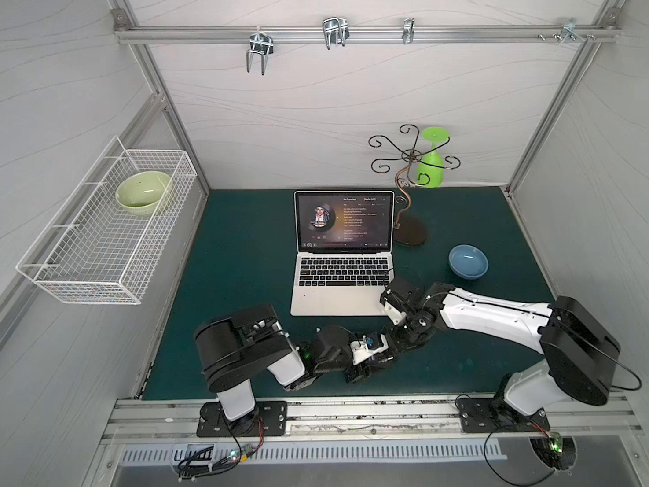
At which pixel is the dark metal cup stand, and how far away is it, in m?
(412, 231), 1.099 m
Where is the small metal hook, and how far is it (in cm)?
(408, 35), 79.5 cm
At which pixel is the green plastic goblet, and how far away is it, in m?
(430, 166), 0.857 m
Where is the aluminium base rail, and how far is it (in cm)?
(352, 418), 76.3 cm
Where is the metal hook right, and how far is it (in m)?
(570, 23), 0.780 m
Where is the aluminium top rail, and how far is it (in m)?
(123, 33), 0.780 m
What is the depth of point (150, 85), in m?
0.919
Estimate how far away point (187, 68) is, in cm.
90.5
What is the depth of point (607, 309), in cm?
66.9
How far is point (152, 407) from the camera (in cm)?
78.1
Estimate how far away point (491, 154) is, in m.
1.164
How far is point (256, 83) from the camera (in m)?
0.953
